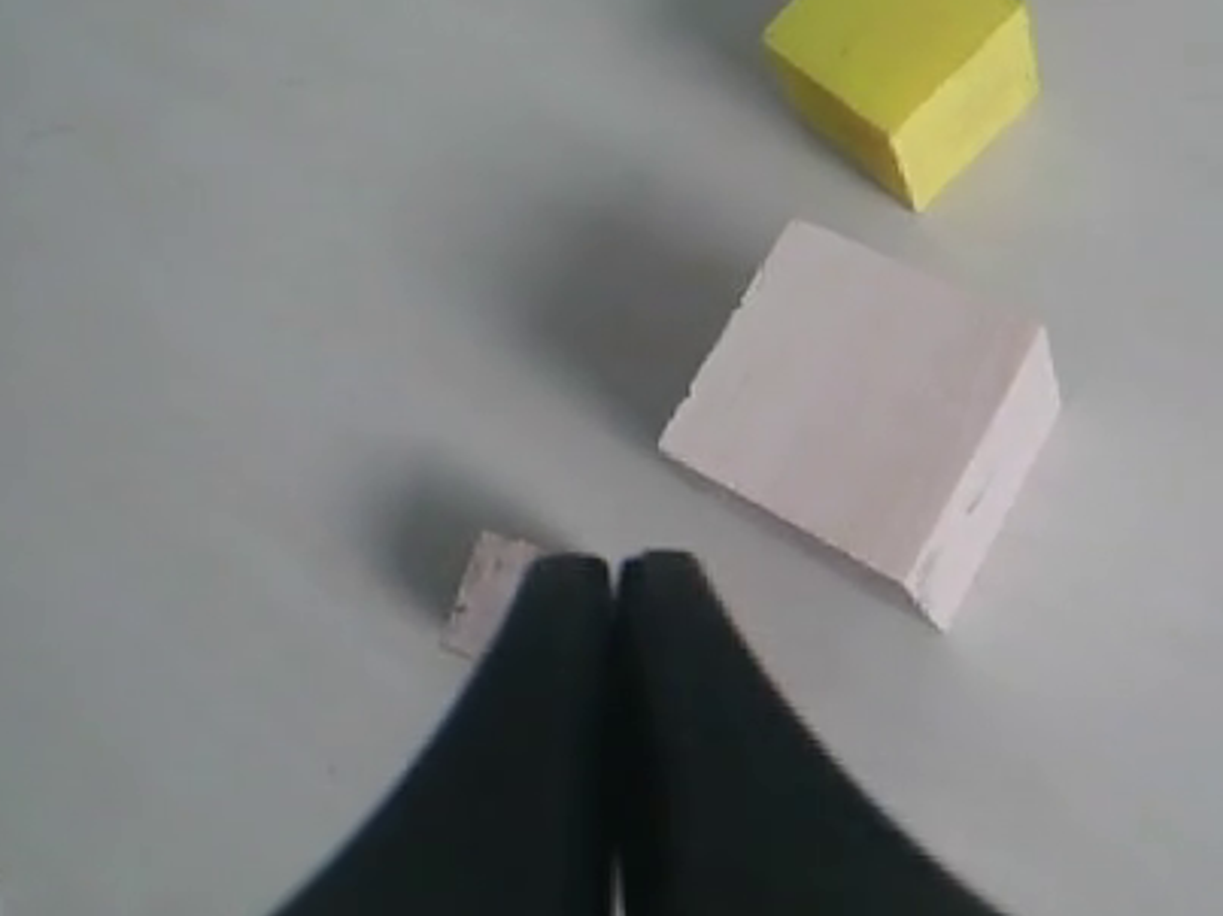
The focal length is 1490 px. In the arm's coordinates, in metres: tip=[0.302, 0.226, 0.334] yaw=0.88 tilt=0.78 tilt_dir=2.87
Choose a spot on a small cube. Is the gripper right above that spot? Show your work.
Small cube: pixel (866, 401)
Where the gripper would land: (1029, 763)
Gap right in the image: about -0.029 m
Gap up in the image: about 0.092 m
Image right, in the arm's axes = (cos(yaw), sin(yaw)) = (cos(0.88), sin(0.88)) = (0.637, 0.771)
Image up, in the arm's axes = (-sin(yaw), cos(yaw)) = (-0.771, 0.637)
Move = gap right * image right + gap up * image up = -0.029 * (0.637, 0.771) + 0.092 * (-0.771, 0.637) = (-0.089, 0.036) m
Target = tip + move = (0.302, 0.226) + (-0.089, 0.036) = (0.213, 0.262) m
Length of the move = sqrt((-0.089)^2 + 0.036^2) = 0.096 m
Lined up (within 0.02 m)? 0.096 >= 0.02, so no
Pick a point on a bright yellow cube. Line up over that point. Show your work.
Bright yellow cube: pixel (899, 50)
Where the gripper would land: (1029, 763)
Gap right in the image: about -0.019 m
Gap up in the image: about 0.213 m
Image right, in the arm's axes = (cos(yaw), sin(yaw)) = (cos(0.88), sin(0.88)) = (0.637, 0.771)
Image up, in the arm's axes = (-sin(yaw), cos(yaw)) = (-0.771, 0.637)
Move = gap right * image right + gap up * image up = -0.019 * (0.637, 0.771) + 0.213 * (-0.771, 0.637) = (-0.176, 0.121) m
Target = tip + move = (0.302, 0.226) + (-0.176, 0.121) = (0.126, 0.347) m
Length of the move = sqrt((-0.176)^2 + 0.121^2) = 0.214 m
Lined up before moving (within 0.02 m)? 0.214 >= 0.02, so no
